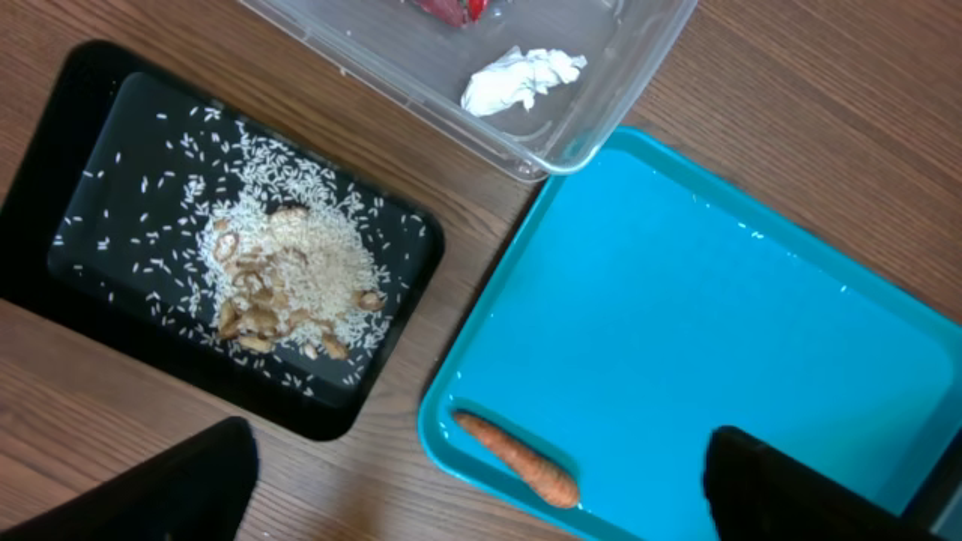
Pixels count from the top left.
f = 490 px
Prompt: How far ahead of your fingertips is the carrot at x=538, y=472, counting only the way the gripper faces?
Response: 20.4 cm along the approach axis.

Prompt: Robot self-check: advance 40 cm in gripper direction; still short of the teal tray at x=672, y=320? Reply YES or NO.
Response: NO

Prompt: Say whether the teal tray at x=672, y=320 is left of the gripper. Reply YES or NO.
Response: NO

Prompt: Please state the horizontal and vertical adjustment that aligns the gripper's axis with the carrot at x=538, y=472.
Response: The in-plane displacement from the gripper axis to the carrot at x=538, y=472 amounts to 4.5 cm to the right and 23.8 cm down.

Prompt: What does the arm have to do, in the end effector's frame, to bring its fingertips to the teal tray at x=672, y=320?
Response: Move the gripper 15.4 cm to the right, 13.6 cm down and 26.6 cm forward.

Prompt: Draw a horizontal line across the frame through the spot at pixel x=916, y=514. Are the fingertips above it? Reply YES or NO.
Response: YES.

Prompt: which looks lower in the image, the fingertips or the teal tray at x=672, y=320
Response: In the image, the fingertips appear lower than the teal tray at x=672, y=320.

